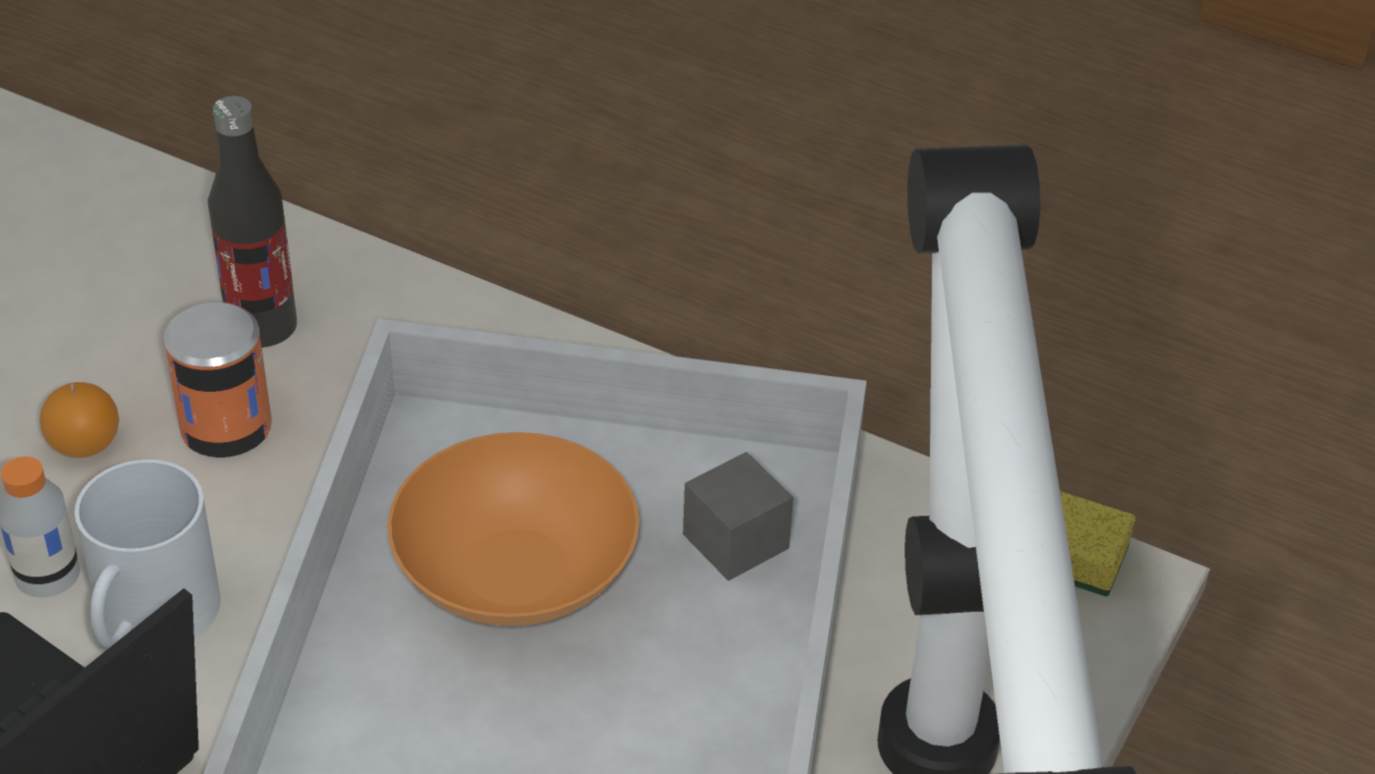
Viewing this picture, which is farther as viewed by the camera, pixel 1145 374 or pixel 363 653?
pixel 1145 374

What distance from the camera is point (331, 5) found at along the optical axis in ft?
11.783

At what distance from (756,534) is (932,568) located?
0.285 meters

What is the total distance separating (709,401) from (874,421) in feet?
3.634

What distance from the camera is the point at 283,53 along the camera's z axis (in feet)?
11.476

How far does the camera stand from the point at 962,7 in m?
3.631

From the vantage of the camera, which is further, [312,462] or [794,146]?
[794,146]

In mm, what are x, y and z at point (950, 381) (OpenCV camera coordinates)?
(168, -3, 1486)

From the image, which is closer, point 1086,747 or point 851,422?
point 1086,747

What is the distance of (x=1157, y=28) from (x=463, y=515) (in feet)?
6.922

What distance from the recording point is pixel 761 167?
3.328m

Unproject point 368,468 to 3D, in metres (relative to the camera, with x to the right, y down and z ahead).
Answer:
(-0.256, 0.065, 1.865)

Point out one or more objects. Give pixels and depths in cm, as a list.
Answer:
- can [218,379]: 180.8 cm

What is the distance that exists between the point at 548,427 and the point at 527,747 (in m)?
0.326

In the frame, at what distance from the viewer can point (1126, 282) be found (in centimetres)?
316.7

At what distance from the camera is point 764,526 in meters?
1.773

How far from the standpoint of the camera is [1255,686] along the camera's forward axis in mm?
2663

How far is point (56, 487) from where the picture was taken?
68.10 inches
